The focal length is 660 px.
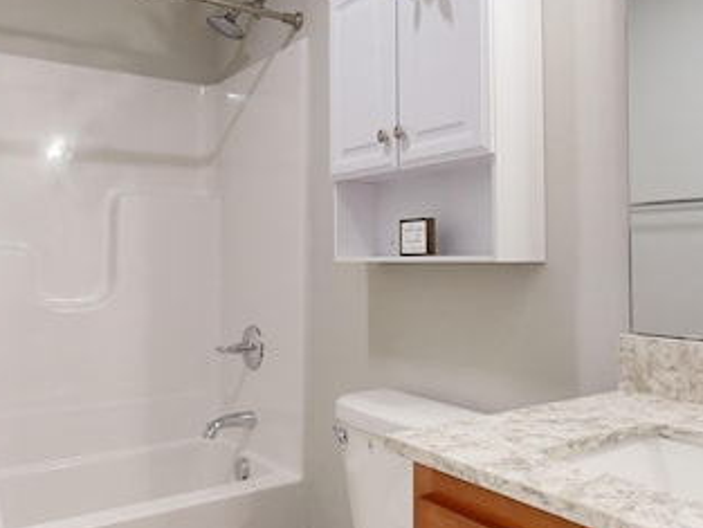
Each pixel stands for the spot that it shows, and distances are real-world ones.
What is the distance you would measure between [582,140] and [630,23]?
0.78ft

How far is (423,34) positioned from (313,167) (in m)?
0.85

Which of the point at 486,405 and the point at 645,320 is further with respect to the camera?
the point at 486,405

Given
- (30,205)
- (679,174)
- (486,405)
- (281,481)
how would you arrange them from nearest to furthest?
1. (679,174)
2. (486,405)
3. (281,481)
4. (30,205)

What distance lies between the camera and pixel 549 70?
4.53 feet

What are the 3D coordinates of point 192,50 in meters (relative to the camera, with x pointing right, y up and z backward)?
(-0.70, 0.95, -2.90)

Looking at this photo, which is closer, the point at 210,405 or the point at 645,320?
the point at 645,320

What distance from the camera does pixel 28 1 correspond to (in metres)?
2.50

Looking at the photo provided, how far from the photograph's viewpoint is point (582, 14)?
1.32 metres

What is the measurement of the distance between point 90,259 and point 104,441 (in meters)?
0.71

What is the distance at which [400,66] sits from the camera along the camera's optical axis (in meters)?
1.49

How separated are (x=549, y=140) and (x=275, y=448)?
1.50 metres

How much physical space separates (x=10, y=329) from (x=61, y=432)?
43 centimetres

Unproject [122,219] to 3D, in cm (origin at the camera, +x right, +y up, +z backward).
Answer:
(-93, 19, -271)

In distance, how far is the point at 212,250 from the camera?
9.45 ft

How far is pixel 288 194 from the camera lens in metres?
2.34

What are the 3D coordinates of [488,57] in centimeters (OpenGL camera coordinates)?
(27, 41, -130)

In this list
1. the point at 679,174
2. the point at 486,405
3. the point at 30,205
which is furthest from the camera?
the point at 30,205

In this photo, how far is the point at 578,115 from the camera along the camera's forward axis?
52.4 inches

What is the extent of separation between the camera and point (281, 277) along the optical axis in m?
2.39

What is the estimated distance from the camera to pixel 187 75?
2891mm

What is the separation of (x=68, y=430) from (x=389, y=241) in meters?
1.54

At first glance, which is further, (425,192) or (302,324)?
(302,324)
